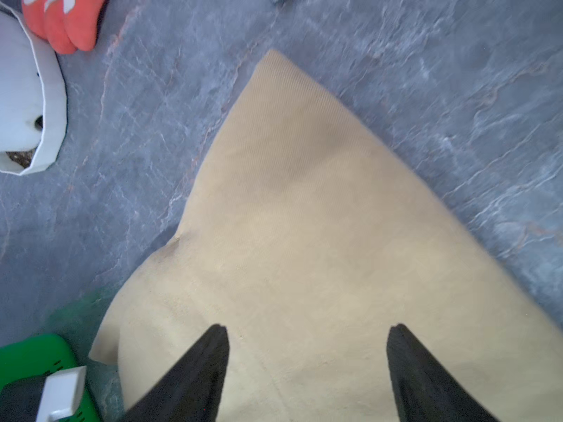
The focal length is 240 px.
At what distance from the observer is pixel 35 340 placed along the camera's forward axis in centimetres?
32.0

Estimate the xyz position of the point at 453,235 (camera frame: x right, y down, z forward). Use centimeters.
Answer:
(10.2, 1.3, 13.1)

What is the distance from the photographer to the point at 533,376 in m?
0.12

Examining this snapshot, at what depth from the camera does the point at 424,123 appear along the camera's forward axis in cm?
13.1

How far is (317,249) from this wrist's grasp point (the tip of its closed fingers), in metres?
0.07

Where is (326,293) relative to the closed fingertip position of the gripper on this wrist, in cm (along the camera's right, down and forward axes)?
(2.2, 0.3, 6.4)

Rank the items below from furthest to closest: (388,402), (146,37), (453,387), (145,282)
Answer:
(145,282)
(146,37)
(388,402)
(453,387)

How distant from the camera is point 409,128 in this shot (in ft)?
0.44

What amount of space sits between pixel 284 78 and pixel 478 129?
12.2 cm

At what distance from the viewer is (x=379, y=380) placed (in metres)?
0.15

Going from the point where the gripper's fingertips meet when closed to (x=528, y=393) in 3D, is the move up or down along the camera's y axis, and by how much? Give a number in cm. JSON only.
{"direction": "down", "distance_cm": 4.5}

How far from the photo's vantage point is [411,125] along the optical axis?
13.4 cm

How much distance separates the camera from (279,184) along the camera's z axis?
0.547ft

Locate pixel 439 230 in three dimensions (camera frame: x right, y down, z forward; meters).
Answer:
(0.095, 0.011, 0.133)

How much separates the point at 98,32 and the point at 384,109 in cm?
26.6

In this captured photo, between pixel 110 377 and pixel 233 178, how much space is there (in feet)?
0.97

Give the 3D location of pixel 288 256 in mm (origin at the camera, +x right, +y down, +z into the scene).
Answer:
(6, 30, 168)

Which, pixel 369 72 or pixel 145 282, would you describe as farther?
pixel 145 282

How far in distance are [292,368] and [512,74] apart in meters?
0.22

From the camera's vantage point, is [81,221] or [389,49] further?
[81,221]

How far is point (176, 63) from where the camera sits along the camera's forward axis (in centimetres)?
19.9

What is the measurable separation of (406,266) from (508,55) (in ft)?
0.39

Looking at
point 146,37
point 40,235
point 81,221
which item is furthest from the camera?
point 40,235

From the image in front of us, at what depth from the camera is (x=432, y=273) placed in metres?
0.14

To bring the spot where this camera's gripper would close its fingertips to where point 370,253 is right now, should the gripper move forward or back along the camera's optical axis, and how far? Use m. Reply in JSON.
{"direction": "forward", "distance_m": 0.052}

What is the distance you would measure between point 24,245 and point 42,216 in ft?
0.22
